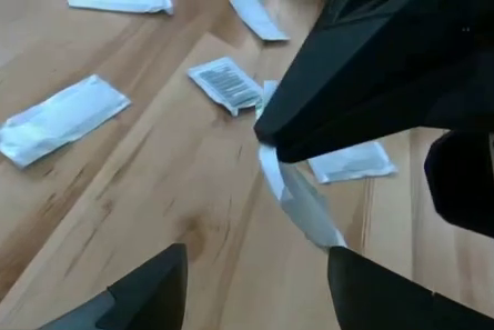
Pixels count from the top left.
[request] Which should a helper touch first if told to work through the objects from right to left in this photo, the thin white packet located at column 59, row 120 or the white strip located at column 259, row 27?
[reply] The white strip.
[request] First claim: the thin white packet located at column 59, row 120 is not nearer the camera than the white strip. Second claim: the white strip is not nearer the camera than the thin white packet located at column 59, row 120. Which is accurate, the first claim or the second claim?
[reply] The second claim.
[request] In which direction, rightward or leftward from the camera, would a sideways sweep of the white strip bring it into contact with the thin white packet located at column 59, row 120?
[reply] Leftward.
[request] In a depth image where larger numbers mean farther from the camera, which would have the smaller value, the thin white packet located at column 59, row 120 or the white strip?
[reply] The thin white packet.
